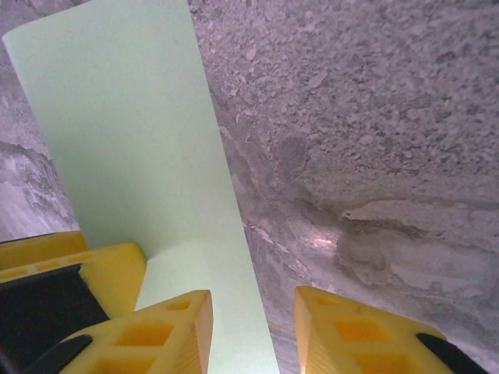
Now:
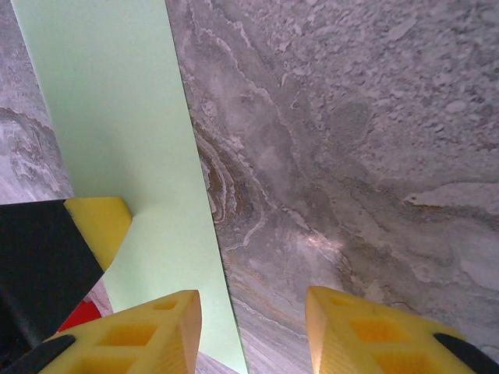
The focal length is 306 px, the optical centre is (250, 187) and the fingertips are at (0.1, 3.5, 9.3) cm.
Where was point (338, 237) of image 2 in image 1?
[297, 249]
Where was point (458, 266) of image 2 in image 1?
[389, 269]
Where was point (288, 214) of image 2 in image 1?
[255, 231]
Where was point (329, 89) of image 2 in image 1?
[272, 126]
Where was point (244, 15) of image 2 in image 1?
[202, 67]
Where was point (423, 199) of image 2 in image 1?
[355, 215]
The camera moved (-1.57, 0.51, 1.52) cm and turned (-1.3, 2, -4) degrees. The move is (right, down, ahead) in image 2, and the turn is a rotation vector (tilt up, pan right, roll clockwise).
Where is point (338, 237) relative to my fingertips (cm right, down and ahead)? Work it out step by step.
Match in image 1: (297, 249)
Lens distortion: small
With the camera's turn undone = (297, 249) rotated by (1.3, -2, 4) degrees = (282, 244)
Shift in x = 282 - 338 = -56 px
Pixels from centre = 282 - 250 = 32 px
Depth = (focal length * move right - pixels from centre * move ahead) / shift = (306 * (-1.57) - 32 * 1.52) / (-56) = (-480.42 - 48.64) / (-56) = -529.06 / (-56) = 9.4 cm
Right of the camera = (x - centre x) * depth / focal length = (338 - 250) * 9.4 / 306 = 2.7 cm
Down from the camera = (y - centre y) * depth / focal length = (237 - 187) * 9.4 / 306 = 1.5 cm
From the fingertips = (right, down, depth) - fingertips = (2.7, 1.5, 9.4) - (0.1, 3.5, 9.3) = (2.6, -2.0, 0.1) cm
Is that point where the fingertips would close? maybe
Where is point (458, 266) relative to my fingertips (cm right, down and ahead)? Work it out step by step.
Match in image 1: (389, 269)
Lens distortion: small
With the camera's turn undone = (389, 269) rotated by (1.3, -2, 4) degrees = (370, 269)
Shift in x = 370 - 458 = -88 px
Pixels from centre = 370 - 250 = 120 px
Depth = (focal length * move right - pixels from centre * move ahead) / shift = (306 * (-1.57) - 120 * 1.52) / (-88) = (-480.42 - 182.4) / (-88) = -662.82 / (-88) = 7.5 cm
Right of the camera = (x - centre x) * depth / focal length = (458 - 250) * 7.5 / 306 = 5.1 cm
Down from the camera = (y - centre y) * depth / focal length = (266 - 187) * 7.5 / 306 = 1.9 cm
From the fingertips = (right, down, depth) - fingertips = (5.1, 1.9, 7.5) - (0.1, 3.5, 9.3) = (5.0, -1.6, -1.8) cm
Is that point where the fingertips would close? no
